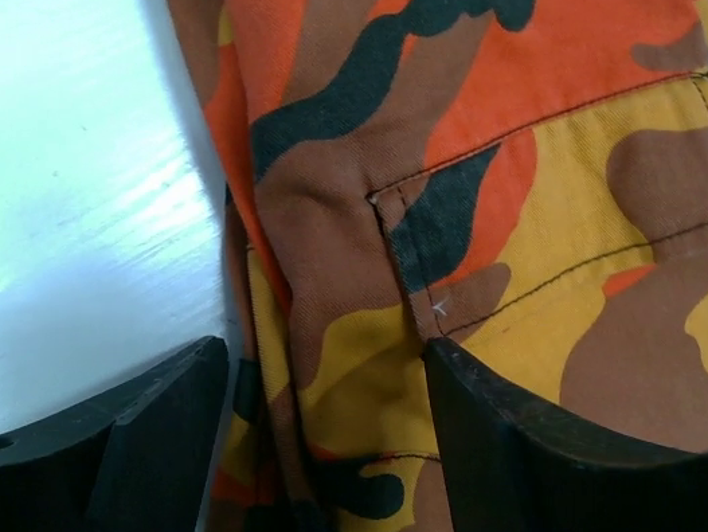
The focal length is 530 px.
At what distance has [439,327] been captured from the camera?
137 mm

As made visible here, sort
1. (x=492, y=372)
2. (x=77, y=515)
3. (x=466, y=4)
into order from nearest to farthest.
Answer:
1. (x=77, y=515)
2. (x=492, y=372)
3. (x=466, y=4)

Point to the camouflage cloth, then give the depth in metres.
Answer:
(513,160), 0.148 metres

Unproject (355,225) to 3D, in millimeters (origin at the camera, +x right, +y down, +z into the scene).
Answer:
(0, -10, 129)

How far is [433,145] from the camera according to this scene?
136 mm

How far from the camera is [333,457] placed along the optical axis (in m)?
0.129

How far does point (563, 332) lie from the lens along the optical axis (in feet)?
0.530

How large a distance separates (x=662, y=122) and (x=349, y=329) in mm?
126

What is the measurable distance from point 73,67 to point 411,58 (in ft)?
0.289

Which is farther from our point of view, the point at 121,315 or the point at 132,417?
the point at 121,315

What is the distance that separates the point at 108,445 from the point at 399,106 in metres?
0.099

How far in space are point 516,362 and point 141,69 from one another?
0.134 metres

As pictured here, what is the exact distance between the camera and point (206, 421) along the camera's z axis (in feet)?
0.436

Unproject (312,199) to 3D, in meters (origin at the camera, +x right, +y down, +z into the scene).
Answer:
(-0.010, -0.016, 0.127)

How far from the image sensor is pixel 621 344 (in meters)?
0.170

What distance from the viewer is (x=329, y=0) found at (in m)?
0.125

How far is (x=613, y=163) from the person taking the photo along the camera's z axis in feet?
0.549
